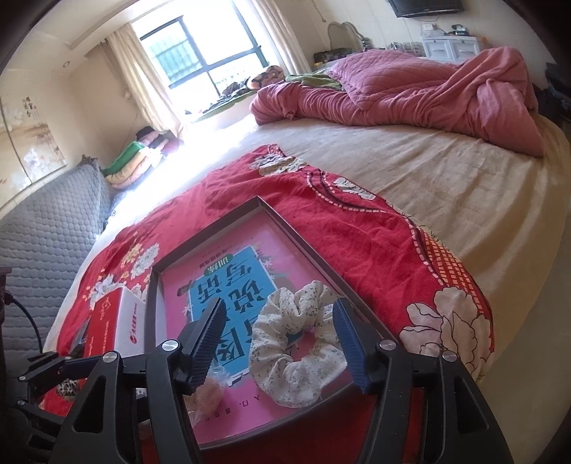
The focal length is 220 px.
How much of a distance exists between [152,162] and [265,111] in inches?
50.27

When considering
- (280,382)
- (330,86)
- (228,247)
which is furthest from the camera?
(330,86)

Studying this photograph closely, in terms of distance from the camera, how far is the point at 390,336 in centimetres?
12.7

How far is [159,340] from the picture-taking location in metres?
0.23

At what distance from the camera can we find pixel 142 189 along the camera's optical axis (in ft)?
4.09

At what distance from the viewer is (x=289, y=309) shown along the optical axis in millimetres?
175

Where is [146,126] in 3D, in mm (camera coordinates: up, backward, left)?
(1459, -2075, 1671)

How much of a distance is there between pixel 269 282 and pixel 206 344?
168mm

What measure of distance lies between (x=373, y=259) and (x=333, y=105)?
599 mm

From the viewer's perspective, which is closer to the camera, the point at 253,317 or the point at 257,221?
the point at 253,317

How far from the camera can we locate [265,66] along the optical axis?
274.7 cm

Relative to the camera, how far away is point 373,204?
254 millimetres

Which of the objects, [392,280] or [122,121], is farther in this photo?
[122,121]

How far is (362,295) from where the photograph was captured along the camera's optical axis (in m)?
0.18

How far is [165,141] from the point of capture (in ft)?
6.75

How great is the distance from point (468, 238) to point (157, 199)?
99.4 cm

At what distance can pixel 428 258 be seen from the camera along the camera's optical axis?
17.7 cm

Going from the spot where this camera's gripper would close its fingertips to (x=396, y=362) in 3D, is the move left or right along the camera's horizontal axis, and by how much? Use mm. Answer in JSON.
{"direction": "right", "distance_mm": 39}

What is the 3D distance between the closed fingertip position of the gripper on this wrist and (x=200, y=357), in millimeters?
65

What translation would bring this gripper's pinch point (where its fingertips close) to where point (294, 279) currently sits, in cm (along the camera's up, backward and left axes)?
(-0.2, -10.8, -1.3)

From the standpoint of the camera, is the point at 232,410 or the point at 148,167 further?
the point at 148,167

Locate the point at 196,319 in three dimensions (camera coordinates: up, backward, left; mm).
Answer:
(-93, -249, 106)

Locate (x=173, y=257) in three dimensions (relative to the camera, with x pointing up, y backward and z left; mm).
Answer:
(-22, -343, 184)

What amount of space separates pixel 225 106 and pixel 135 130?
1.20m

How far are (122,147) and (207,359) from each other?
10.032 feet

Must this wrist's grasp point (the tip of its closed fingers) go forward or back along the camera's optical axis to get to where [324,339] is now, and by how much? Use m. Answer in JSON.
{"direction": "forward", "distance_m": 0.029}

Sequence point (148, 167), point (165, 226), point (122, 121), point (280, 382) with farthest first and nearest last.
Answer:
point (122, 121) > point (148, 167) > point (165, 226) > point (280, 382)
